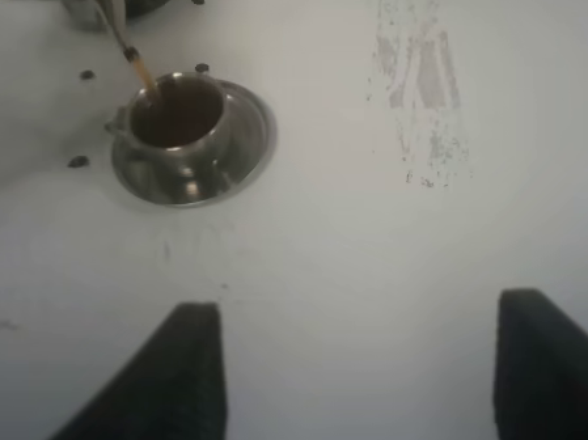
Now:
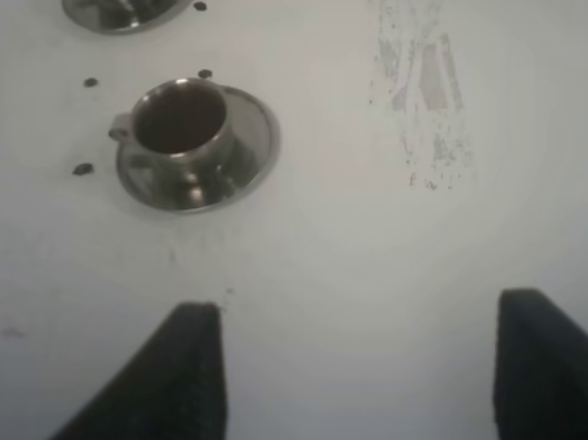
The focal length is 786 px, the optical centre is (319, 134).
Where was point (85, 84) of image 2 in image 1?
[81, 77]
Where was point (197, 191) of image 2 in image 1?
[192, 186]
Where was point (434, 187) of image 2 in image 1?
[430, 185]
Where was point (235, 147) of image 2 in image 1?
[231, 141]
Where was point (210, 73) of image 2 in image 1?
[206, 67]
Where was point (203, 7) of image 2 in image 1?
[201, 0]
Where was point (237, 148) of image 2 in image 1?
[233, 143]
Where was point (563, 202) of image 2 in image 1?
[559, 201]
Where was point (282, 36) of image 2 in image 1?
[280, 31]
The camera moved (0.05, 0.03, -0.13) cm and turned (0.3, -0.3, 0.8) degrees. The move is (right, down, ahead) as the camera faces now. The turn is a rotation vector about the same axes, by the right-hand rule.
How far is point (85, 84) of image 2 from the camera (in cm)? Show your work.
In image 1: (81, 77)
Lens distortion: small
Without the rotation = (81, 77) rotated by (-0.3, 0.3, -0.8) degrees = (85, 85)
Shift in y = 85 - 84 = 1 px, too small to triangulate
Depth: about 52.5 cm
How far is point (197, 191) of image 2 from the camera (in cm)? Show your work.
In image 1: (192, 186)
Lens distortion: small
Without the rotation = (192, 186) rotated by (-0.3, 0.3, -0.8) degrees = (197, 192)
Shift in y = 192 - 191 = 1 px, too small to triangulate
Depth: about 44.3 cm
